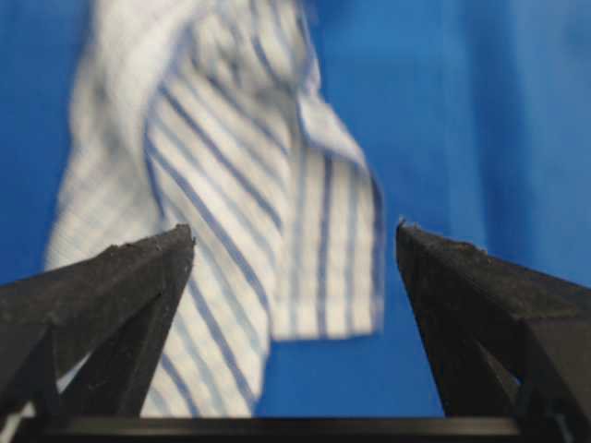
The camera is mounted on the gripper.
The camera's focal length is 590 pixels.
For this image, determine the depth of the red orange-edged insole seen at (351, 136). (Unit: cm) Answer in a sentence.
I can't see the red orange-edged insole here.
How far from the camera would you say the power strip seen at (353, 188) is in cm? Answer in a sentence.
This photo doesn't show any power strip.
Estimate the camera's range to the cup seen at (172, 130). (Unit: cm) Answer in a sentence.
I'd need a view that shows the cup, and this one doesn't.
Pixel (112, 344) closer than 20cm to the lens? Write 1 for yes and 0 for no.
1
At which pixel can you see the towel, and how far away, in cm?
(230, 184), 30.1cm
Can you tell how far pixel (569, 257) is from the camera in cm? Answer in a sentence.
Relative to the camera, pixel (569, 257) sits at a depth of 29.9cm.
